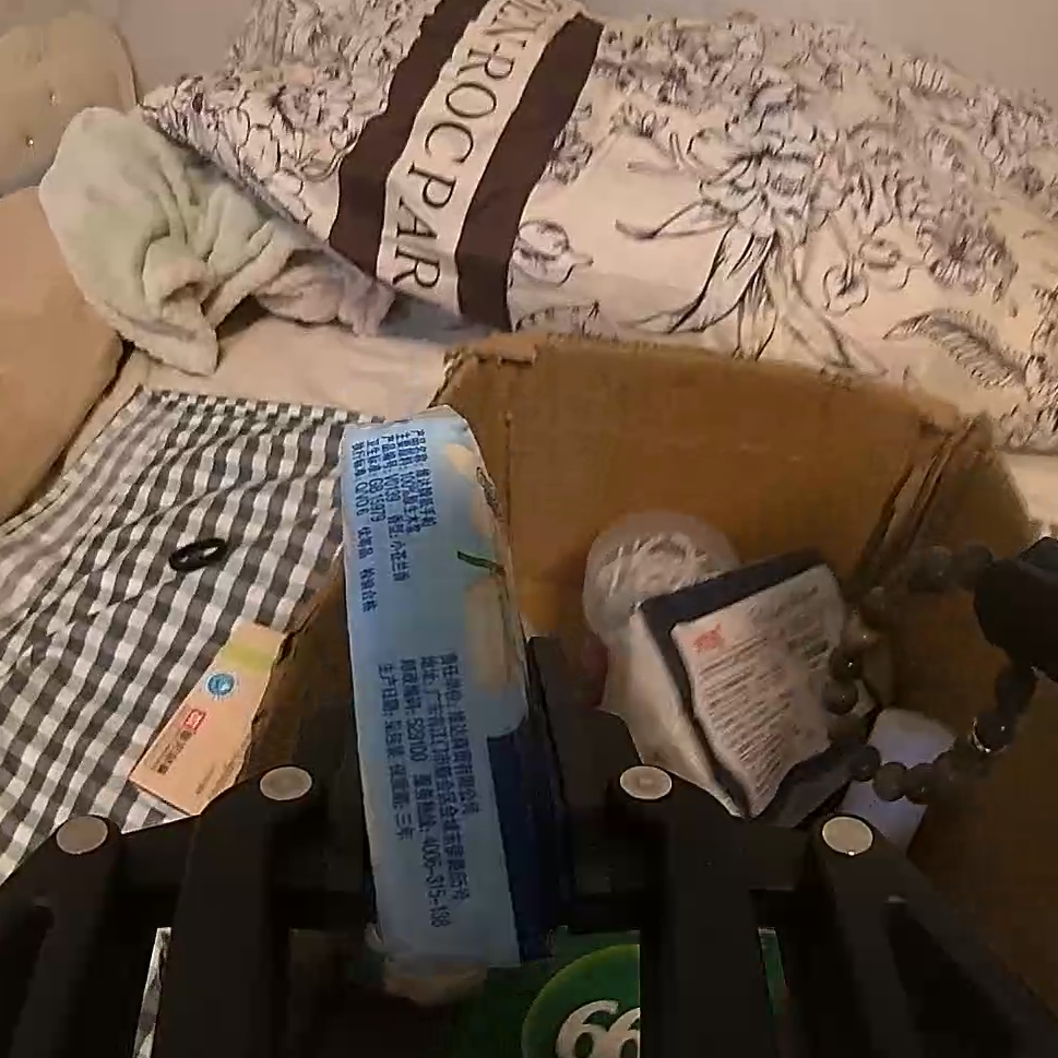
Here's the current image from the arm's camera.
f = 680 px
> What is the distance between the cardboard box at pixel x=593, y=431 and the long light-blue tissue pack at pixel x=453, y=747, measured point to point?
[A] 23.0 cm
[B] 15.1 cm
[A] 23.0 cm
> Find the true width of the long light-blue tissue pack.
2.0 cm
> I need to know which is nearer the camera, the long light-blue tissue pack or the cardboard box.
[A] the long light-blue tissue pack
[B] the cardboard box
[A] the long light-blue tissue pack
